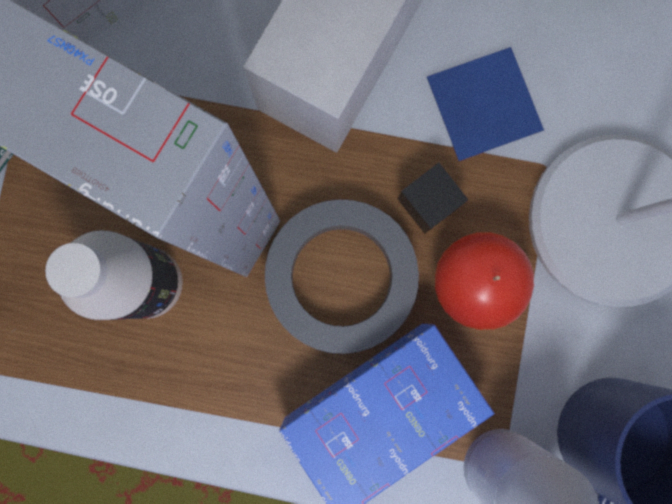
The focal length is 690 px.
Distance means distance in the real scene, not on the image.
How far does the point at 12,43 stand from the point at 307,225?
0.915 feet

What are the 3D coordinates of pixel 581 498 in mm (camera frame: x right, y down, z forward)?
(138, 139, 387)

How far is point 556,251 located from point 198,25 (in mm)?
335

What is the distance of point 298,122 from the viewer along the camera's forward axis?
1.705 ft

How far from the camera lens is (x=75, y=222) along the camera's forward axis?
54.2 cm

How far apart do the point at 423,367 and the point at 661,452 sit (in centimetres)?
21.1

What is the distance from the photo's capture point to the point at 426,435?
1.534ft

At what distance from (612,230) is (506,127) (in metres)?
0.12

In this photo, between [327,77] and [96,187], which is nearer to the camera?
[96,187]

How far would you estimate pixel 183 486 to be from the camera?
1.28m

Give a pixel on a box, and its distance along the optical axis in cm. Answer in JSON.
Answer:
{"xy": [384, 418], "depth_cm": 46.8}

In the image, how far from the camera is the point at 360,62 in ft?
1.50

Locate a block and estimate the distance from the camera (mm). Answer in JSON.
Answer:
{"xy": [432, 198], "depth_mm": 510}

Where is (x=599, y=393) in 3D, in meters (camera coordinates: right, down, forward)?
(0.190, 0.102, 0.495)

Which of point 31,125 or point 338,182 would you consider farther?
point 338,182

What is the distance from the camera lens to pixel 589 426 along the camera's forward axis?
47.2cm

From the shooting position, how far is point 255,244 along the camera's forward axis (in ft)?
1.61

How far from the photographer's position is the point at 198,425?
530mm

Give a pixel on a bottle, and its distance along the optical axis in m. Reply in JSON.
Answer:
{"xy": [114, 277], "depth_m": 0.408}
